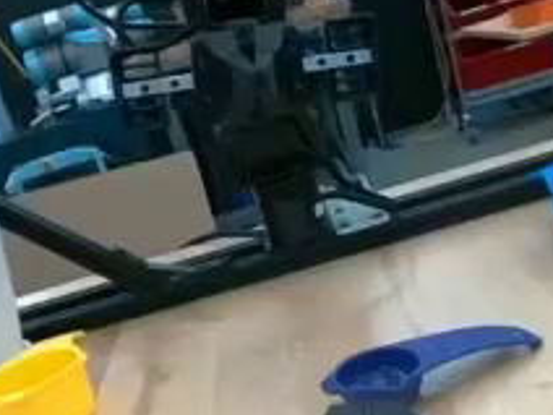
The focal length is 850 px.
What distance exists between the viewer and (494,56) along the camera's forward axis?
13.510 feet

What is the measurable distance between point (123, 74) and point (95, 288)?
284mm

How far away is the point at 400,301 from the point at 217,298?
19.0 cm

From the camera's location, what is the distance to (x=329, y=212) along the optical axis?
0.804 m

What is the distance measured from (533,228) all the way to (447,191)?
12.5cm

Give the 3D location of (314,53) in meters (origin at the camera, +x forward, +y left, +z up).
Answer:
(0.591, -0.026, 0.105)

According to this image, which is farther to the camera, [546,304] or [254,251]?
[254,251]

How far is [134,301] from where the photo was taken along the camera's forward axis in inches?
29.83

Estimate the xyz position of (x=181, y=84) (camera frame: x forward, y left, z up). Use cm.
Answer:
(57.9, 6.4, 8.2)

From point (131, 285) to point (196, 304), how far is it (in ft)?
0.211

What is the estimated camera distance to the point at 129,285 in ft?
2.487

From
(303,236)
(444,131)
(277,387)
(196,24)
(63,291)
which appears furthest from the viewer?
(444,131)

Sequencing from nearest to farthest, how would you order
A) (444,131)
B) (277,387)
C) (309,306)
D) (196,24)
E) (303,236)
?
(277,387), (196,24), (309,306), (303,236), (444,131)

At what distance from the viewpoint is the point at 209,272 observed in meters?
0.750

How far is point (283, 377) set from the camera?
0.547m

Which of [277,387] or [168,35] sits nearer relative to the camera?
[277,387]

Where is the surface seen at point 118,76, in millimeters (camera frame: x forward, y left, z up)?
(576, 106, 86)

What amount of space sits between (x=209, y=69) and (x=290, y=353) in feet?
0.659

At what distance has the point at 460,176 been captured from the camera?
81.3 cm

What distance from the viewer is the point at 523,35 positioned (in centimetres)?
283.2

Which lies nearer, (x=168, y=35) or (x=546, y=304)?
(x=546, y=304)

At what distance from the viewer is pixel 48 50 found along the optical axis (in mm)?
2849

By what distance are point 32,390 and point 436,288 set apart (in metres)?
0.295
